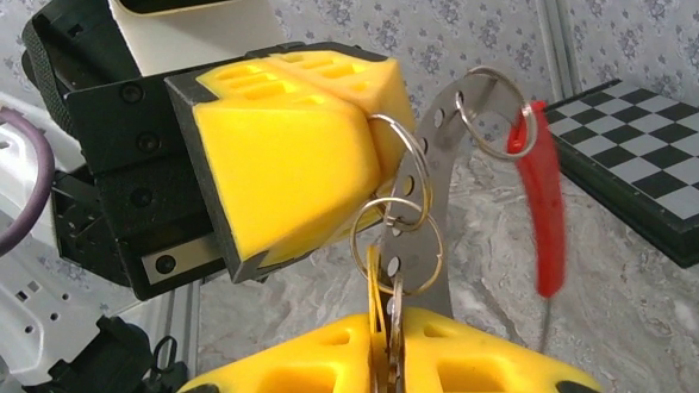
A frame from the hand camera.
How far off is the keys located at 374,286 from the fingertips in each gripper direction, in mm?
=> The fingertips need to go 3 mm to the left, 12 mm up and 0 mm forward.
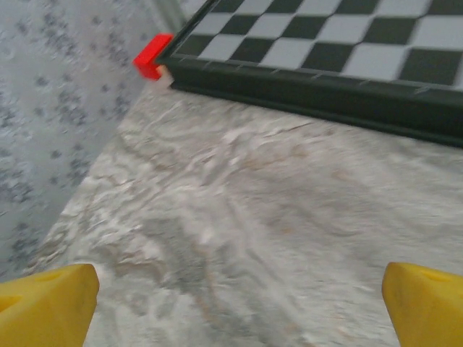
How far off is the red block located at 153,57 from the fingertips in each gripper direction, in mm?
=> The fingertips need to go 111 mm to the left, 50 mm up and 328 mm forward.
